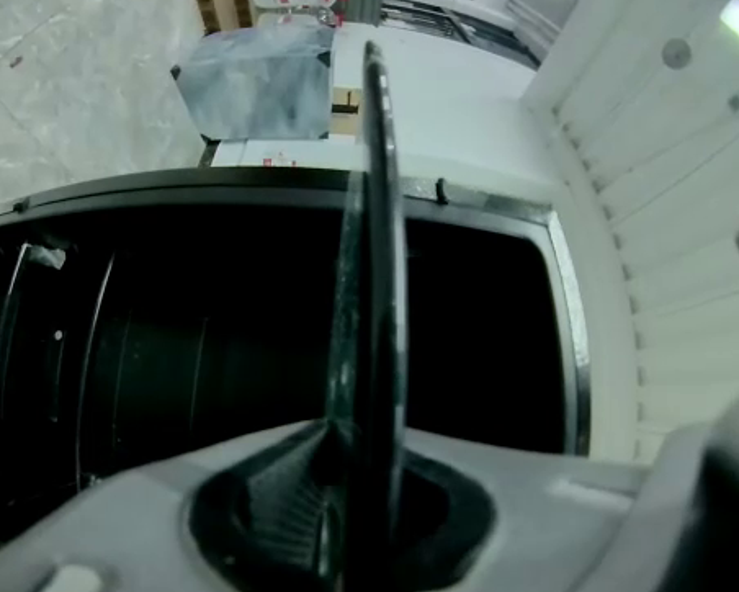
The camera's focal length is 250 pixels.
- What distance is the spot at pixel column 466, row 210 from the camera at, in meters?
- Depth: 0.17 m.
- At what distance from the camera does the spot at pixel column 486, row 164 appear, in meters?
- Its depth is about 1.66 m.
- Please estimate how far the spot at pixel column 285, row 141 lies from the spot at pixel column 486, row 164. Measure in meters.
- I get 1.41 m.
- How far is the spot at pixel column 466, row 210 away from the spot at pixel column 179, row 197, in meters?
- approx 0.20 m
- What's the distance from my viewpoint to the spot at pixel column 326, row 131, in meters?
- It's about 1.34 m away.
